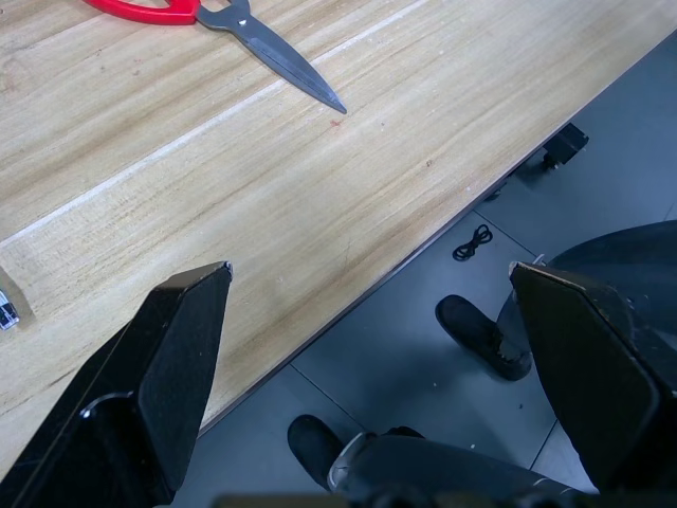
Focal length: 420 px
> how far between the scissor blades at (276, 58) and point (166, 139)
7.3 cm
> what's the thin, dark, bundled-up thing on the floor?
a coiled black cable
> Which lies at the greater depth: point (25, 108) or point (138, 373)?
point (25, 108)
> Estimate the distance between the camera and the scissor blades at (276, 58).
22.3 cm
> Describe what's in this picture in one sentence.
A gripper's two black jaws are held over the edge of a light wooden table with red-handled scissors on it, and a person's legs and dark shoes are visible on the grey tiled floor below.
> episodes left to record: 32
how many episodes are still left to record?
32 episodes
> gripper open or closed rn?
open
